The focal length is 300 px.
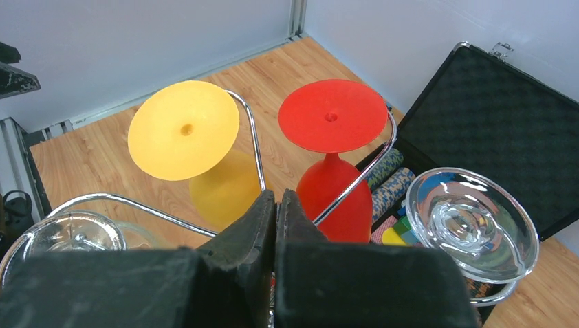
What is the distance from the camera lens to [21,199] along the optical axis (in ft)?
1.618

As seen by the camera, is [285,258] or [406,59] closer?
[285,258]

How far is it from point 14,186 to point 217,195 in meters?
0.535

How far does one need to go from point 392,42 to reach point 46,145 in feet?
2.444

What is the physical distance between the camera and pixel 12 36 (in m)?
0.508

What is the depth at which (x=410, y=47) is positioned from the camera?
2.018 ft

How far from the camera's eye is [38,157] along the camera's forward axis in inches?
21.76

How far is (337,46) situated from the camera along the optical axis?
787 millimetres

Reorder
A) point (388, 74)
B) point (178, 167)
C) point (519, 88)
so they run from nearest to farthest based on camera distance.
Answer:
point (178, 167)
point (519, 88)
point (388, 74)

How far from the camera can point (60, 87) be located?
61.1 cm

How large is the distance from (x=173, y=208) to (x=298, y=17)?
64.1 cm

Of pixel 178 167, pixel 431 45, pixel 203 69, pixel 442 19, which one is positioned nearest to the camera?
pixel 178 167

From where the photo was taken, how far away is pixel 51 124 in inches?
25.37

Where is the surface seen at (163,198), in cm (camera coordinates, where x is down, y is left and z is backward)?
(6.2, 22.8, -52.8)

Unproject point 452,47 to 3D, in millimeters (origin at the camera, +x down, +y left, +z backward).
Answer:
(-217, -302, -546)

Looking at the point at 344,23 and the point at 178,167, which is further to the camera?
the point at 344,23

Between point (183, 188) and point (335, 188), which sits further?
point (183, 188)

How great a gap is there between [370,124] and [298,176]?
0.388 m

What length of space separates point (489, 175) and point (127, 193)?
25.35 inches

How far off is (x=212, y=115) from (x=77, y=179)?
482mm

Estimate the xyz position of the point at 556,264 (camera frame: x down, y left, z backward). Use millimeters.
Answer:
(177, -470, -521)

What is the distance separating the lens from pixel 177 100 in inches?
8.02

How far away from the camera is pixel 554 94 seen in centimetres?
42.8
